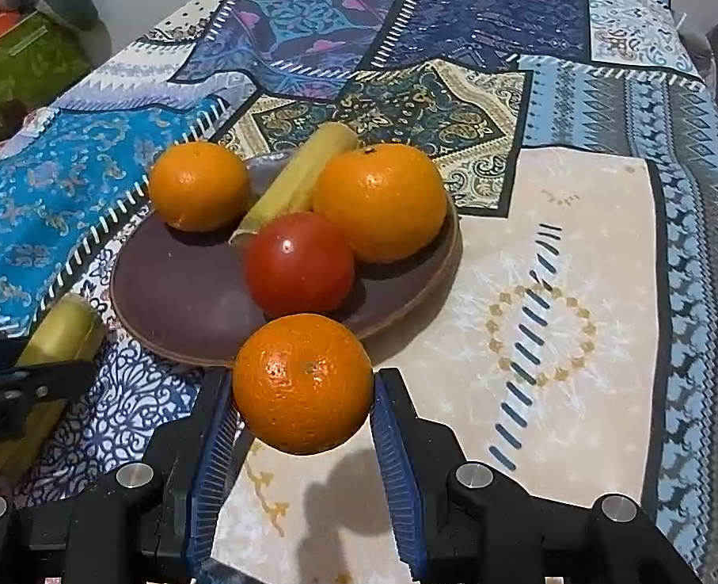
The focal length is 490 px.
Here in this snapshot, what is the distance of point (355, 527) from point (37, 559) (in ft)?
0.45

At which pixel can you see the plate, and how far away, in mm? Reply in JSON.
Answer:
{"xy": [170, 305], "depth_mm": 248}

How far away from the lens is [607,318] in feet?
0.70

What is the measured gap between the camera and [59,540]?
59 mm

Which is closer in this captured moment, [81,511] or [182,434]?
[81,511]

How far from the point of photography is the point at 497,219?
0.876 ft

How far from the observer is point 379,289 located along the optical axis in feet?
0.77

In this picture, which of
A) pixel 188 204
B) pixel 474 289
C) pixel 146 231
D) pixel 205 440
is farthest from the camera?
pixel 146 231

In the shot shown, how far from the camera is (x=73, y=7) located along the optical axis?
3.791ft

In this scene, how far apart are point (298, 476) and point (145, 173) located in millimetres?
258

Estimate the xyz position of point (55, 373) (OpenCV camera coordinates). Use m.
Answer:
(-0.142, 0.041, 0.197)

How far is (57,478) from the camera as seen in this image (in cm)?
19.6

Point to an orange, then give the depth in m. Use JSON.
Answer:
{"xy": [302, 380], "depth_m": 0.105}

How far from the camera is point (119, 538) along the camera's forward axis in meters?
0.06

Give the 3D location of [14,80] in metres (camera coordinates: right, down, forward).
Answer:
(-1.017, -0.631, 1.097)

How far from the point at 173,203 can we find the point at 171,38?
1.117ft

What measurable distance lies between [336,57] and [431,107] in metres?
0.14

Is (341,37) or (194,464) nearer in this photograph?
(194,464)

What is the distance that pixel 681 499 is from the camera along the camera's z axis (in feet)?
0.51
